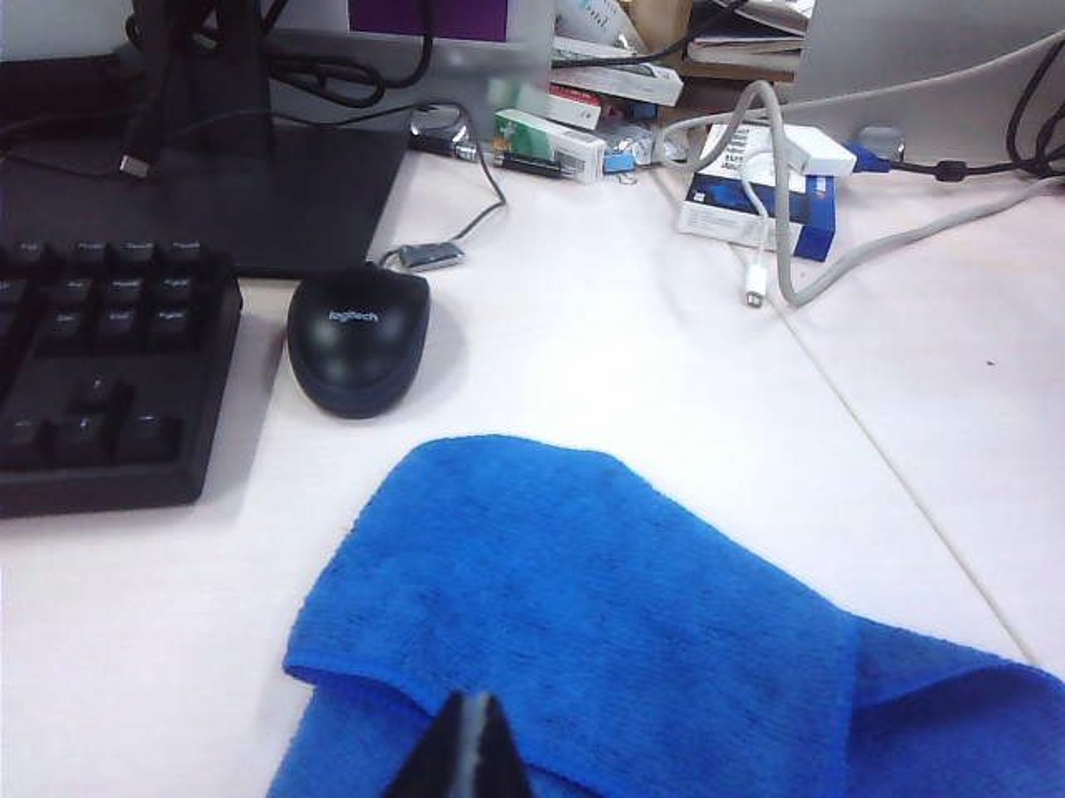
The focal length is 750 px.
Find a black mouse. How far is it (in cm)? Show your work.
Position in the image: (356, 323)
Edges: (287, 327), (421, 352)
Size in pixels = √((421 - 287)² + (352 - 327)²) = 136 px
Actual size ≈ 5.8 cm
Distance = focal length × actual size / size in pixels = 750 × 5.8 / 136 = 32.0 cm
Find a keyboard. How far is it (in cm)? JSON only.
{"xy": [117, 331], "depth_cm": 29.6}
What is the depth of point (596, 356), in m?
0.378
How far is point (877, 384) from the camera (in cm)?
38.0
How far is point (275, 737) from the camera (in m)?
0.214
